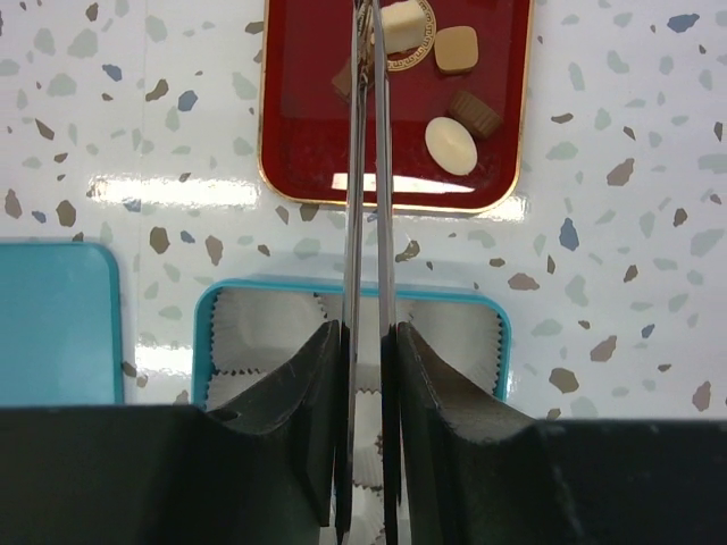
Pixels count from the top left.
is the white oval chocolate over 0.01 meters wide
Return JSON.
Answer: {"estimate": true}
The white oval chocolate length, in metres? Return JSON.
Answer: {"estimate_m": 0.041}
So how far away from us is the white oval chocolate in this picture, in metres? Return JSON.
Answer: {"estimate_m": 0.279}
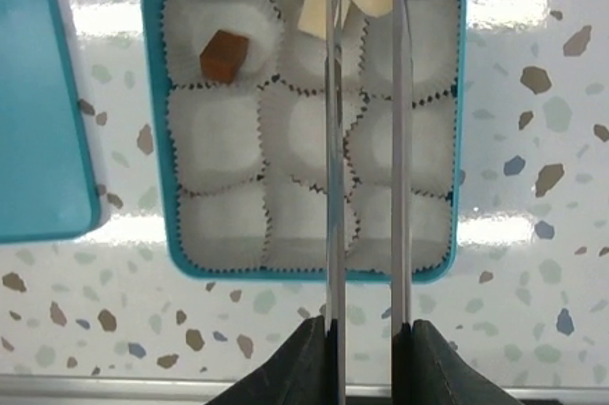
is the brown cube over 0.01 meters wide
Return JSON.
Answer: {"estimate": true}
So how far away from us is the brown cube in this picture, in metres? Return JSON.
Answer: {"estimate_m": 0.334}
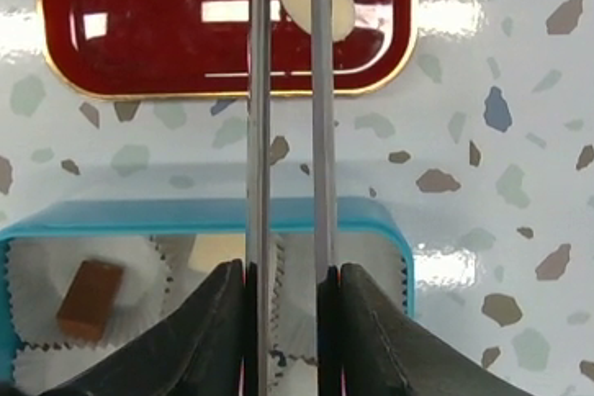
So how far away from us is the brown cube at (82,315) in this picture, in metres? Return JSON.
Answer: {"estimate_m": 0.293}
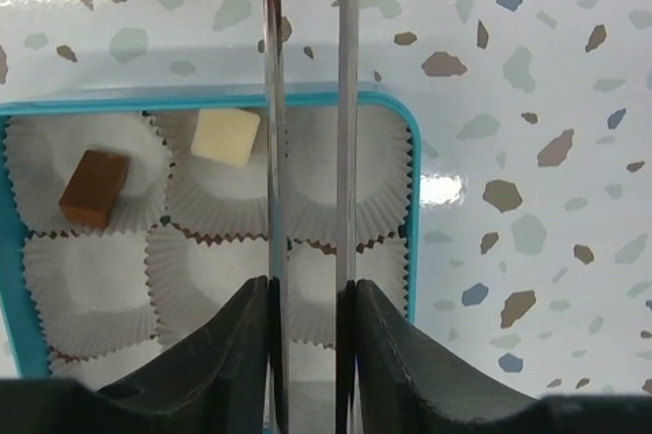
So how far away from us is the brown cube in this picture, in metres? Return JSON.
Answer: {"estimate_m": 0.242}
